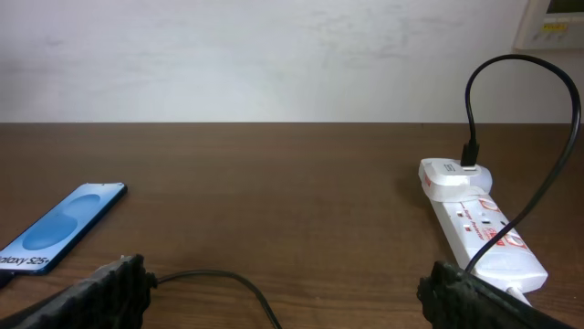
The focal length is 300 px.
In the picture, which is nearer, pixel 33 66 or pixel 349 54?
pixel 349 54

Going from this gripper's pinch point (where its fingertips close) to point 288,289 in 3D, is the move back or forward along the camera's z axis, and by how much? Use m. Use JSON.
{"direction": "forward", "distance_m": 0.189}

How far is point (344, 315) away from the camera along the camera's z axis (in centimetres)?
25.8

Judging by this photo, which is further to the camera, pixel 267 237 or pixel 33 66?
pixel 33 66

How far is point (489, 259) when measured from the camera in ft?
0.905

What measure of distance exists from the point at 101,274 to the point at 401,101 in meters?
0.599

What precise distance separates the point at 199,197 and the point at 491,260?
1.140 feet

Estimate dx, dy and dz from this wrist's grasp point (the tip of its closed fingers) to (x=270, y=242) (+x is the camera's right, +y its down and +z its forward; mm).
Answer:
(-21, 55, 242)

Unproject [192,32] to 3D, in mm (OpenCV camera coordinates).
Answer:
(-182, -248, 557)

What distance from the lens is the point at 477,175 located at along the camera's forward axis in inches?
13.13

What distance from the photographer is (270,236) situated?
0.345m

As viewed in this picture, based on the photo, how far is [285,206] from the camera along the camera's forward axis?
391mm

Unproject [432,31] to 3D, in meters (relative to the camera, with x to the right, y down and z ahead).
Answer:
(0.252, -0.233, 0.520)

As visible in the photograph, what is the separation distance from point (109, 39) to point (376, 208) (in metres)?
0.589

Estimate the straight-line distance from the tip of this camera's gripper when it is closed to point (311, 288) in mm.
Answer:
208

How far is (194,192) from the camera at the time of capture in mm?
427

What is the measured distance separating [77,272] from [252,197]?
211 mm

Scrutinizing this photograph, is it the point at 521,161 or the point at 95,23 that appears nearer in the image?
the point at 521,161

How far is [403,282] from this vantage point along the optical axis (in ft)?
0.931

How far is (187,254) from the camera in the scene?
12.81 inches

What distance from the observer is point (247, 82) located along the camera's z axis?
0.597m

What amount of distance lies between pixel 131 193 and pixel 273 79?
1.082 feet

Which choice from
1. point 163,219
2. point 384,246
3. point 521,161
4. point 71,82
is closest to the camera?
point 384,246

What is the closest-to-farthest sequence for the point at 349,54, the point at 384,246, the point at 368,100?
the point at 384,246
the point at 349,54
the point at 368,100

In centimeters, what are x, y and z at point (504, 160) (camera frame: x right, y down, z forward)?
(34.3, -0.5, 46.9)

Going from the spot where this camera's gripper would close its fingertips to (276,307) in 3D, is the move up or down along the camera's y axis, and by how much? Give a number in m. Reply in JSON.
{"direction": "down", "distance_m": 0.095}

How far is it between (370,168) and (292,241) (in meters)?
0.196
